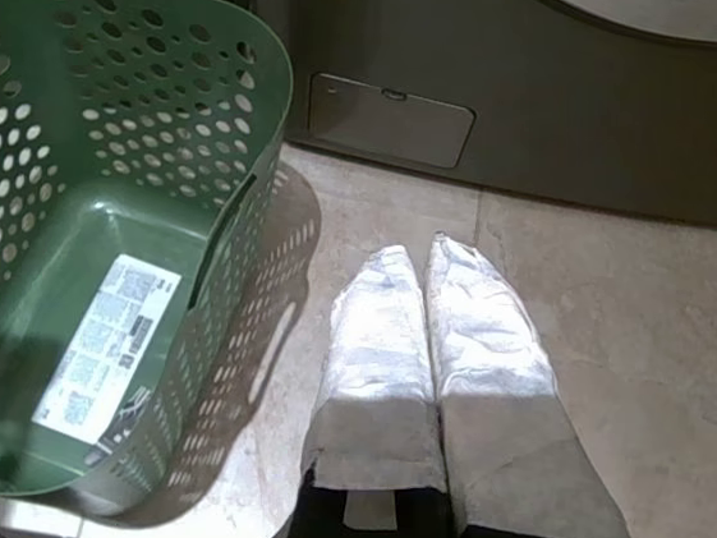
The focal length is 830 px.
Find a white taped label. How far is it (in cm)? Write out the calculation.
Pixel: (107, 346)
Edge pixels: (64, 433), (149, 264)
Apparent span = √((149 - 64)² + (433 - 264)²) = 189 px
Actual span ≈ 19.1 cm
Depth = focal length × actual span / apparent span = 830 × 19.1 / 189 = 83.9 cm
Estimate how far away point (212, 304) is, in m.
0.63
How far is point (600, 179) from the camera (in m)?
0.88
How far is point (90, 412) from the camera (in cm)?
81.1
